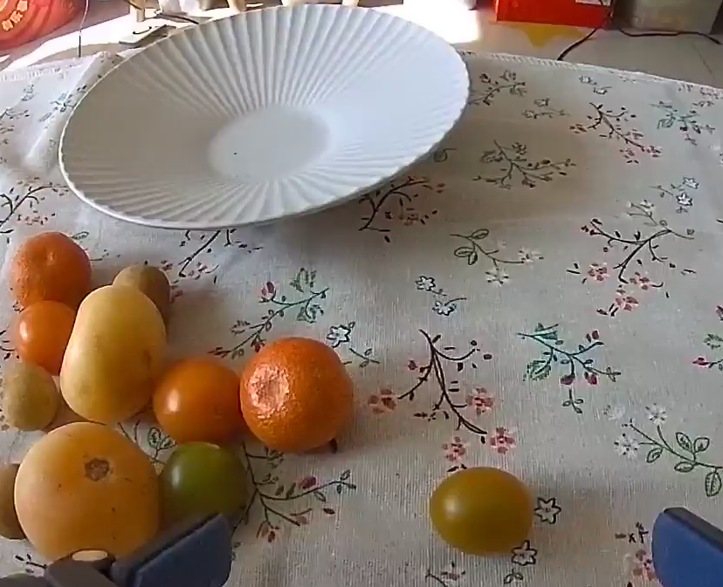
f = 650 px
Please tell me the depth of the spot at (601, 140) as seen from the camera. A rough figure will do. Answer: I'd estimate 13 in.
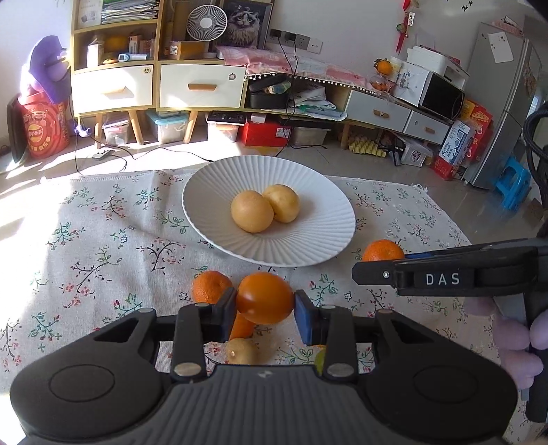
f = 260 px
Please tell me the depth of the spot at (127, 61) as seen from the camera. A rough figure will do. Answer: I'd estimate 31 in.
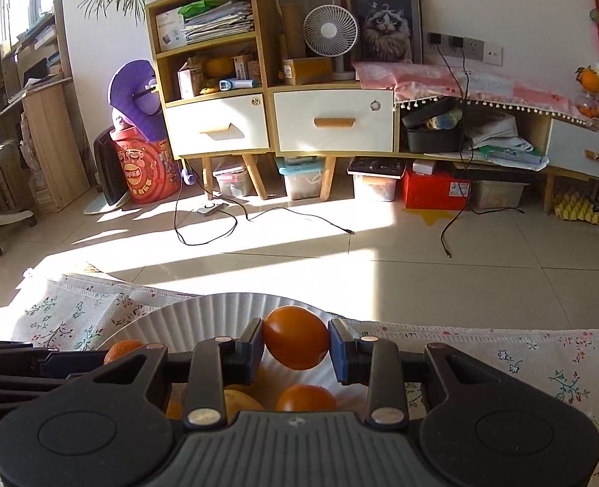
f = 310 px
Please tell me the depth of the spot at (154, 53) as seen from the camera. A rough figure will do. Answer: I'd estimate 32 in.
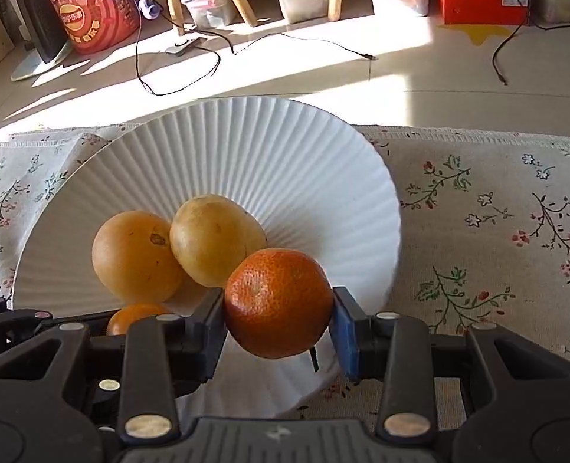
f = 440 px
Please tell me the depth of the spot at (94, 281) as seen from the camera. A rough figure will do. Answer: I'd estimate 9 in.
